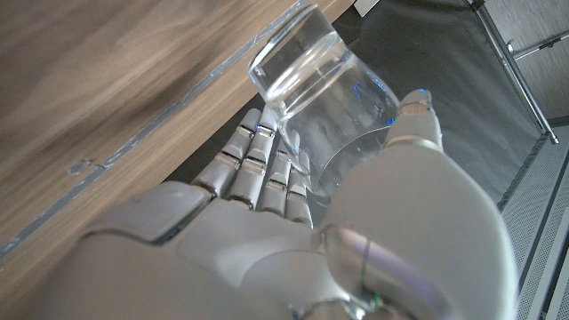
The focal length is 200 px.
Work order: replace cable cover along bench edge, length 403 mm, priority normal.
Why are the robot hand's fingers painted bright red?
The fingers aren't bright red; they are silvery grey.
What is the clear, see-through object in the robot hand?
A transparent cup
How much distance separates the camera from the spot at pixel 94,82? Reply in plain English.
9.6 cm.
The spot at pixel 402,39 or the spot at pixel 153,46, which one's closer? Reply in plain English.
The spot at pixel 153,46 is closer to the camera.
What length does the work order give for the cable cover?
403 mm
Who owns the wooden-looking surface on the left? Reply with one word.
Unknown
